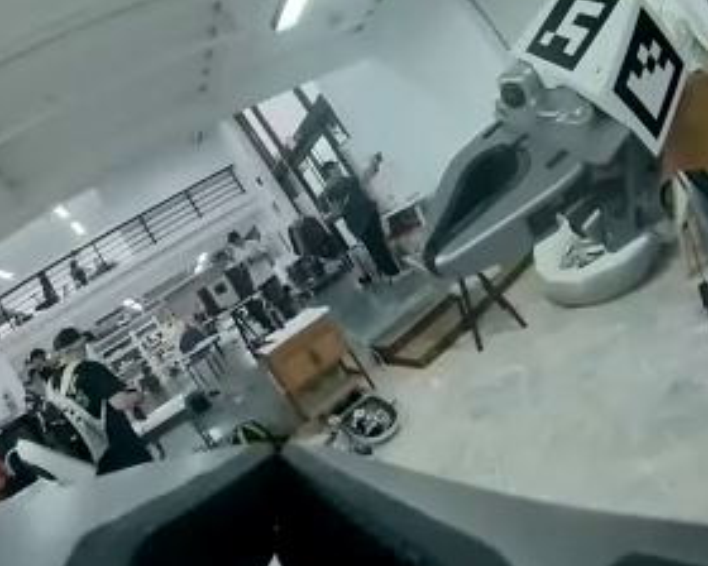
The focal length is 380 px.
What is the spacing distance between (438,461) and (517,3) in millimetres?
3560

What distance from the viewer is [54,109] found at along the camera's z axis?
5.405ft

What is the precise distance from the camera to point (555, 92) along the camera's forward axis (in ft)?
0.692

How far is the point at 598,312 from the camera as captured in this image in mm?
2300

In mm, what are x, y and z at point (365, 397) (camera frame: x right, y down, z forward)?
(92, 799, 2632)

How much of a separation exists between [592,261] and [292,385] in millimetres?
2251

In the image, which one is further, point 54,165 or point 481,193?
point 54,165

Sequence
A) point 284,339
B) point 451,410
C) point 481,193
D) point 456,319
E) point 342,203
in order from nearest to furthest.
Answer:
point 481,193, point 451,410, point 284,339, point 456,319, point 342,203

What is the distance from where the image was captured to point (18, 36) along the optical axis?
1.172 meters

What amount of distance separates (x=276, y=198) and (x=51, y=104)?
5.042 m

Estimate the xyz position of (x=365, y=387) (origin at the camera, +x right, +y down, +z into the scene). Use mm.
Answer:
(102, 828, 3002)

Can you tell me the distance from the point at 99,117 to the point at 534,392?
10.948 feet

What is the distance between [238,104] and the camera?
10.061 ft

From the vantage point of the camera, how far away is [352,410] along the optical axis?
2.578 m

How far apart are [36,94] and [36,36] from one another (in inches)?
18.68

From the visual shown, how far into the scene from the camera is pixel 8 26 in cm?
107.8

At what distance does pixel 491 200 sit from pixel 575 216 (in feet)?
0.189

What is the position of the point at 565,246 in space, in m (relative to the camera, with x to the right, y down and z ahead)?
(1.527, -0.250, 2.679)

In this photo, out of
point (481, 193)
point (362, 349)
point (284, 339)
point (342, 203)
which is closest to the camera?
point (481, 193)

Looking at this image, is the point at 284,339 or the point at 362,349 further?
the point at 362,349

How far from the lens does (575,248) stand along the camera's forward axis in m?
2.586

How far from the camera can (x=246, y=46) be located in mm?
2683

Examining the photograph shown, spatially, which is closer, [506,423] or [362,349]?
[506,423]
